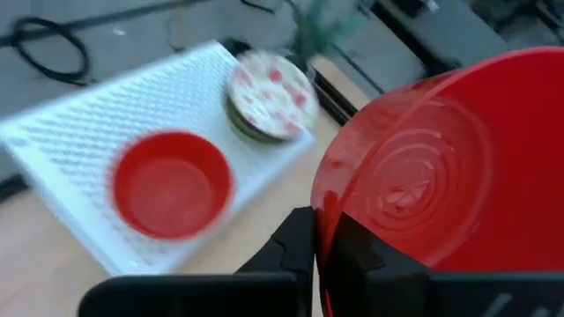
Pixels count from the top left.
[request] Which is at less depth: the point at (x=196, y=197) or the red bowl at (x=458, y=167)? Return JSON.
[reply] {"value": "red bowl at (x=458, y=167)"}
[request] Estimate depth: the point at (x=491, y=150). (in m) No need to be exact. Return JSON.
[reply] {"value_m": 0.14}
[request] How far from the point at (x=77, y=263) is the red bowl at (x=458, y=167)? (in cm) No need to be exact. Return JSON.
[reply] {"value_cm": 45}
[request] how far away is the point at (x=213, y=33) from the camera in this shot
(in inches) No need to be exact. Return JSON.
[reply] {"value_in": 72}
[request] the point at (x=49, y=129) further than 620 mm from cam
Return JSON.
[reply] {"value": false}
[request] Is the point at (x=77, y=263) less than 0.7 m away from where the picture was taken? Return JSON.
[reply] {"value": true}
